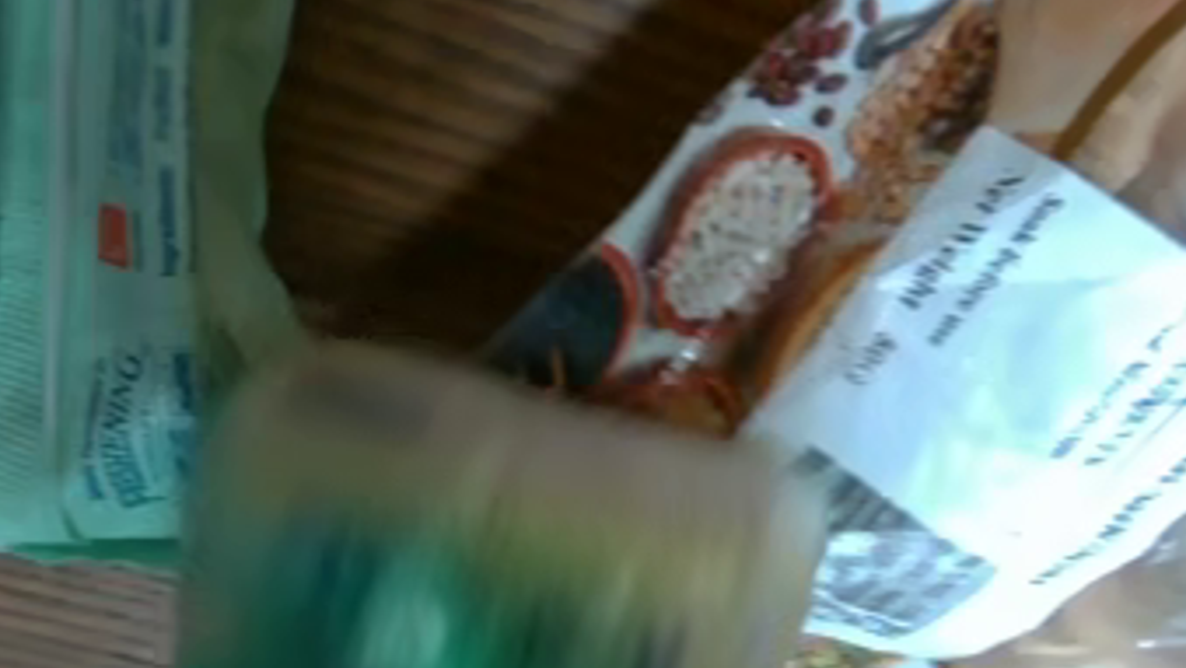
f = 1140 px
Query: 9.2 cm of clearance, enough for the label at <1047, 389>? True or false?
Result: True
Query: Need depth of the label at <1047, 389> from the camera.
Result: Approximately 9.6 cm.
